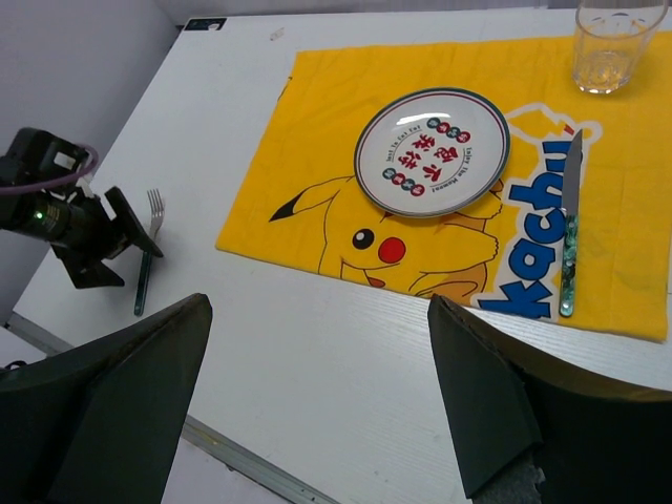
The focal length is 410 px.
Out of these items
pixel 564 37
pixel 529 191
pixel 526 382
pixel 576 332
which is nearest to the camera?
pixel 526 382

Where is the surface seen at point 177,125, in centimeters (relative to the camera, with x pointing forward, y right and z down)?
(76.7, -29.7, -24.9)

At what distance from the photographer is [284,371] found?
50.7 centimetres

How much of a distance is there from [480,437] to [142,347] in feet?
0.274

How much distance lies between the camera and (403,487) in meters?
0.415

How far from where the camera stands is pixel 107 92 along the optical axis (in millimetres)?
843

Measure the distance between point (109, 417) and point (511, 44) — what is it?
660mm

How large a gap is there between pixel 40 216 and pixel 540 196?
57.7cm

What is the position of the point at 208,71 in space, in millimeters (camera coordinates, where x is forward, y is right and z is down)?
(799, -250, -365)

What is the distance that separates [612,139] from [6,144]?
3.045 ft

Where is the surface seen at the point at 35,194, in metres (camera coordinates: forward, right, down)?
(0.460, -0.341, -0.072)

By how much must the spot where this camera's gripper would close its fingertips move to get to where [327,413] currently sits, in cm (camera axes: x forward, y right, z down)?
(32.0, -0.4, 16.1)

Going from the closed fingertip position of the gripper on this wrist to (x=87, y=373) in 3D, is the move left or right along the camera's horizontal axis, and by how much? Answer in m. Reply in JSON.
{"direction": "left", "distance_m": 0.041}

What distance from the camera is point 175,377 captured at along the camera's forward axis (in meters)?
0.117

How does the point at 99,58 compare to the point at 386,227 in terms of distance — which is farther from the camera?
the point at 99,58

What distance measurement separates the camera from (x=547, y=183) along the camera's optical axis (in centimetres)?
47.9

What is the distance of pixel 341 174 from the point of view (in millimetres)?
587

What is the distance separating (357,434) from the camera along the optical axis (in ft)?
1.475

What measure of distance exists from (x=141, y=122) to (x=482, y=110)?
2.132 feet

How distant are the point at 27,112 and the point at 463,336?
2.935 ft

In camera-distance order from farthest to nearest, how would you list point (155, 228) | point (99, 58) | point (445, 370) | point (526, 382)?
point (99, 58)
point (155, 228)
point (445, 370)
point (526, 382)

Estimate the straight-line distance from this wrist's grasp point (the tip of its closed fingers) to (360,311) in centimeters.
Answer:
35.7

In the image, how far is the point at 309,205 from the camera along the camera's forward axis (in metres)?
0.587

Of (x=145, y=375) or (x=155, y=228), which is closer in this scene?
(x=145, y=375)

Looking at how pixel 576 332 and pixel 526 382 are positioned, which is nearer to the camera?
pixel 526 382

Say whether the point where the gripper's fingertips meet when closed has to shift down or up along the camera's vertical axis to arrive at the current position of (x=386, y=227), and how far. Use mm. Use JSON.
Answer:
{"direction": "up", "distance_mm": 56}

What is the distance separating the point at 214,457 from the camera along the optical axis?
49.3cm
